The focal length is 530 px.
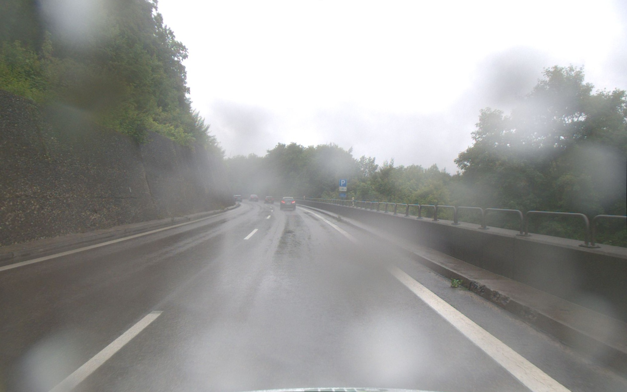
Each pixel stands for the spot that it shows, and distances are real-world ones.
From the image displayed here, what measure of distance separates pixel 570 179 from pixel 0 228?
2539cm

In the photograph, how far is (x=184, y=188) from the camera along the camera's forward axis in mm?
37278

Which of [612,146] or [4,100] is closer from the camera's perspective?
[4,100]

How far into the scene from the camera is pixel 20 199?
47.5 feet

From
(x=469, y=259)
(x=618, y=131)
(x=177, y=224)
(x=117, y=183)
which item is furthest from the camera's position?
(x=618, y=131)

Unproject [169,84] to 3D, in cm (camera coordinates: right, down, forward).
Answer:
(-1984, -1376, 7009)

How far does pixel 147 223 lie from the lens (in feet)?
81.3

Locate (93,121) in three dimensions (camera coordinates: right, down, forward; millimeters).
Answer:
(-9397, -2842, 22045)

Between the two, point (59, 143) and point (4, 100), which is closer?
point (4, 100)

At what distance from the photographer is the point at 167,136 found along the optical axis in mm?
38238

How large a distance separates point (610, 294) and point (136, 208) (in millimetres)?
21887

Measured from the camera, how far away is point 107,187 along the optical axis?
70.2 feet

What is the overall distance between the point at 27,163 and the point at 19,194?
1.28 m

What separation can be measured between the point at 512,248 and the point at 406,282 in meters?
1.93

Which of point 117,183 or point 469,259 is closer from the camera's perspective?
point 469,259

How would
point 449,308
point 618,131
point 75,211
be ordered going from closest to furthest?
1. point 449,308
2. point 75,211
3. point 618,131

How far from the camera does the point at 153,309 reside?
7.02m

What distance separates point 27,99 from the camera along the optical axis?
662 inches

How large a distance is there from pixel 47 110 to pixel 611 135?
26.9 metres

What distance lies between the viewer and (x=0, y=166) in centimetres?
1388

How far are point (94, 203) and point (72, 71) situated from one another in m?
13.4

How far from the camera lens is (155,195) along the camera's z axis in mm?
28784

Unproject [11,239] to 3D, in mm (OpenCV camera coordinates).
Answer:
(-7816, 1137, 13404)
